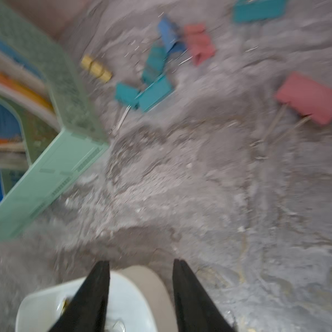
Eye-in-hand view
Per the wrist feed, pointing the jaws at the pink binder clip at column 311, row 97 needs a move up.
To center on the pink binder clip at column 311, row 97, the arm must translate right.
